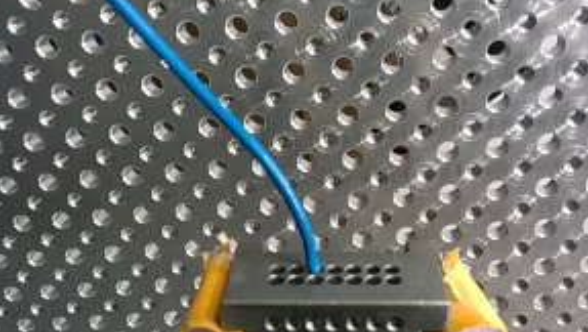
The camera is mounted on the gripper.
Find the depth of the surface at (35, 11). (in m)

0.256 m

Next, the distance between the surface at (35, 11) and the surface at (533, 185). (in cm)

21.6 cm

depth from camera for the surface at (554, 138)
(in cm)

24.9 cm

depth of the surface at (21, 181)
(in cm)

29.1 cm

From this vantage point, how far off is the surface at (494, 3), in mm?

231 mm

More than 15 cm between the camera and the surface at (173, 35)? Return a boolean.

True

